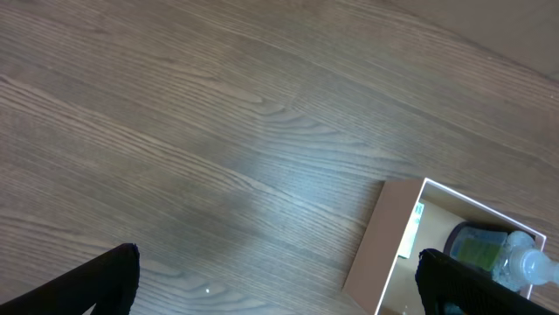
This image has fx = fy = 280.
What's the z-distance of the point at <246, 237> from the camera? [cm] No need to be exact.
42 cm.
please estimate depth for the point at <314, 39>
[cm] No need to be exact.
47 cm.
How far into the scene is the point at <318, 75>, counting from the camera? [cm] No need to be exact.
46 cm.
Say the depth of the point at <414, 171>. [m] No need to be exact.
0.47 m.
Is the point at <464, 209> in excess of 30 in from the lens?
Nope.
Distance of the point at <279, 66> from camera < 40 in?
Yep.
